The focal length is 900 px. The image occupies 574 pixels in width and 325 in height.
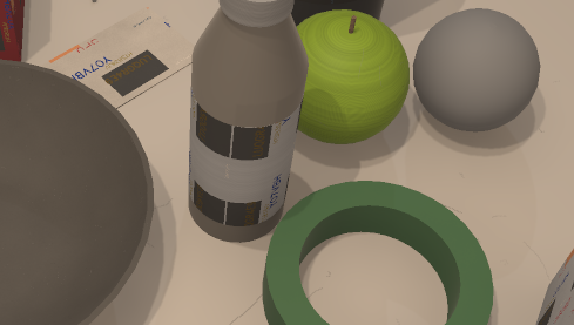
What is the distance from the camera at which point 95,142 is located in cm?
45.3

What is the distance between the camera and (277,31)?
35.9 centimetres

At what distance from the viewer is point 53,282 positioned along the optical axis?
425mm

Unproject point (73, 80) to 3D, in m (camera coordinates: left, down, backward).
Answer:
(0.110, -0.042, -0.455)

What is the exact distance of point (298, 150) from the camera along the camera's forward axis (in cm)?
49.6

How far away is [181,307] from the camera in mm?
429

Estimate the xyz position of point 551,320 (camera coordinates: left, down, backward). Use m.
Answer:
(-0.116, 0.070, -0.405)

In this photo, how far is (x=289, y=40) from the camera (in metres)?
0.37

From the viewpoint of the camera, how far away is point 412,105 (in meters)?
0.53

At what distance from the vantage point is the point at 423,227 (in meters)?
0.45

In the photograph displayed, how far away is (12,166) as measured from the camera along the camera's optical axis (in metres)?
0.46
